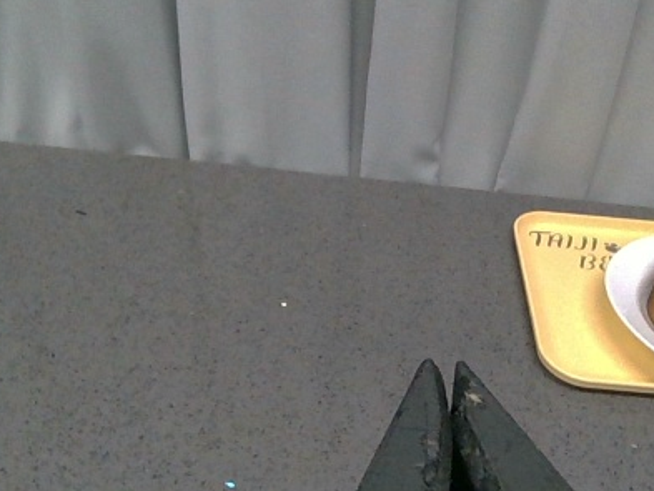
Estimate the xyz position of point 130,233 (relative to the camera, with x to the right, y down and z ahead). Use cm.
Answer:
(-17.7, -1.0, 61.5)

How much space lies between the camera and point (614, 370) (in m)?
0.47

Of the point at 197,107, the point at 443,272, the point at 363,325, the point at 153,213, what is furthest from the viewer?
the point at 197,107

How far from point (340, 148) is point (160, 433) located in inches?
14.49

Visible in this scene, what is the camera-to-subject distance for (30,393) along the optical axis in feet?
1.48

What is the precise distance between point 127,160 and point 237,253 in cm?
21.9

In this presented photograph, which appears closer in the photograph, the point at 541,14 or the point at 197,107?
the point at 541,14

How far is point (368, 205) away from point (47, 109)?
0.36m

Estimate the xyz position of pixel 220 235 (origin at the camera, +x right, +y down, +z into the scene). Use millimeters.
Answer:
(-96, -9, 616)

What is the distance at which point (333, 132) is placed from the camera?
0.69 meters

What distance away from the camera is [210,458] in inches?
16.01

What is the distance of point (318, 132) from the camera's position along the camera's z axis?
2.258 feet

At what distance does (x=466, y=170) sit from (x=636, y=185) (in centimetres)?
17.7

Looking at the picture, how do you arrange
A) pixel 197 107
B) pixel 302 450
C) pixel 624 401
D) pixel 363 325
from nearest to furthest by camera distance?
pixel 302 450, pixel 624 401, pixel 363 325, pixel 197 107

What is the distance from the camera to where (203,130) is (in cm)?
71.3

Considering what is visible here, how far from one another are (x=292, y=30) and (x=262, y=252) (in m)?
0.21

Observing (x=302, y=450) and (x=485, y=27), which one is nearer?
(x=302, y=450)

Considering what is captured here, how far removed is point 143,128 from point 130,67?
7.1 centimetres

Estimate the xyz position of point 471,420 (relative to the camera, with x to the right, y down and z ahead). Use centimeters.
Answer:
(1.8, 2.2, 8.1)

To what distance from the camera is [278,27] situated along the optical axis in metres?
0.63

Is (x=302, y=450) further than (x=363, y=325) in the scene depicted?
No

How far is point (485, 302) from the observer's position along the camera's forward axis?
54.2 cm

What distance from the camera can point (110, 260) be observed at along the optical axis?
0.58 metres
